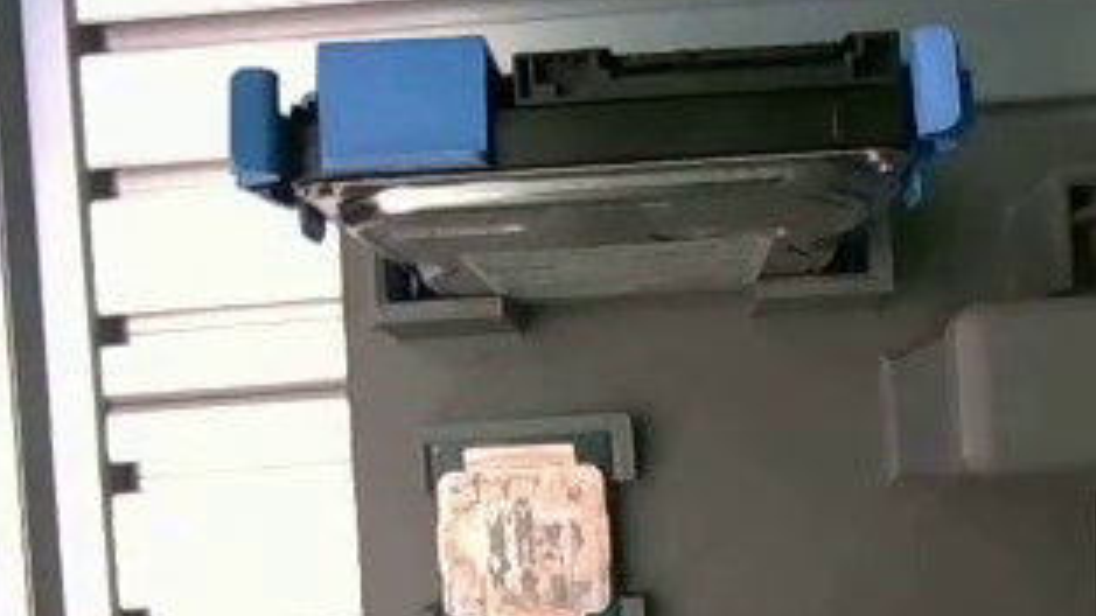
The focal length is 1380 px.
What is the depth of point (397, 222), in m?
0.232
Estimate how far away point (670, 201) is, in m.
0.229
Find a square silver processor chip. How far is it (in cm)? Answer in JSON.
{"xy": [526, 502], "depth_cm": 34.9}
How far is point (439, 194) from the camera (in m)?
0.219
